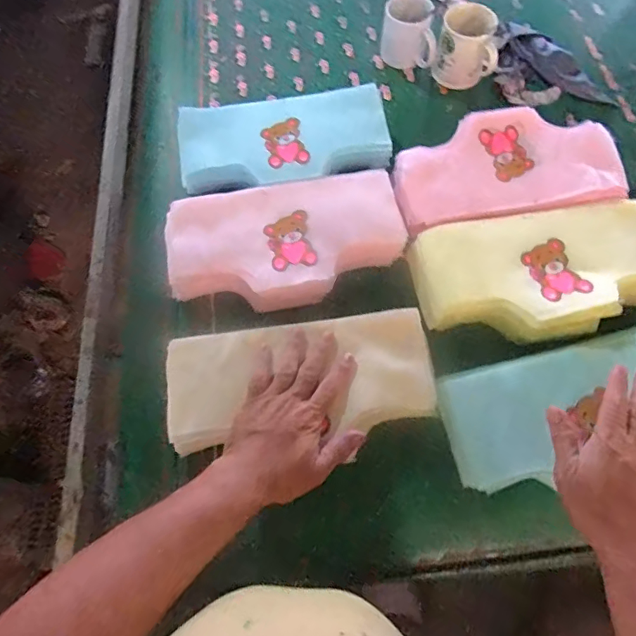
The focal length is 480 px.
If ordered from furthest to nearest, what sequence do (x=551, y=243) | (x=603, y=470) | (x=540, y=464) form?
(x=551, y=243) → (x=540, y=464) → (x=603, y=470)

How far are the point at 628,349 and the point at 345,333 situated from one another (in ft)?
1.082

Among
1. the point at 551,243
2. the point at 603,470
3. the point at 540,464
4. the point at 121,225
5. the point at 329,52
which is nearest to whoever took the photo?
the point at 603,470

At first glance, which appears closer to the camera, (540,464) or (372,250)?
(540,464)

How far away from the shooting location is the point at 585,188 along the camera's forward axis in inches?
25.77

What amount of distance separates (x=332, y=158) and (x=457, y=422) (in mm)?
395

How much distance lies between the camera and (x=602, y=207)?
65.0 cm

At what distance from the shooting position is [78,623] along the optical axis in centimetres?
39.9

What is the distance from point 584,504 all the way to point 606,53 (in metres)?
0.816

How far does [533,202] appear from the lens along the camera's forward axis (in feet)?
2.162

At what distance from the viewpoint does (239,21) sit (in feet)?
2.951

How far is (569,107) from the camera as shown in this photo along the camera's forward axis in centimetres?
80.5

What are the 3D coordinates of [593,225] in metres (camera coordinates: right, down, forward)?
(0.369, -0.126, 0.638)

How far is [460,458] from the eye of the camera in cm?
58.4

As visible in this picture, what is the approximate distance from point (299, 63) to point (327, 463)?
705mm

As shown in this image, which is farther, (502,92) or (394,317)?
(502,92)

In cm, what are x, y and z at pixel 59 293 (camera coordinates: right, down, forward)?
(-88.9, -9.2, 167.1)

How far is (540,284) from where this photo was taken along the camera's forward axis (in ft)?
1.982

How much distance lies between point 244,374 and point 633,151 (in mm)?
731

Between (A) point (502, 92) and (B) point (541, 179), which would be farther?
(A) point (502, 92)

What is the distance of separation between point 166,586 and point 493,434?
1.185 ft

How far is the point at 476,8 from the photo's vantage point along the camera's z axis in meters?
0.741

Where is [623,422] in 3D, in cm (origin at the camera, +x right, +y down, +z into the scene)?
(30.3, 9.9, 50.2)
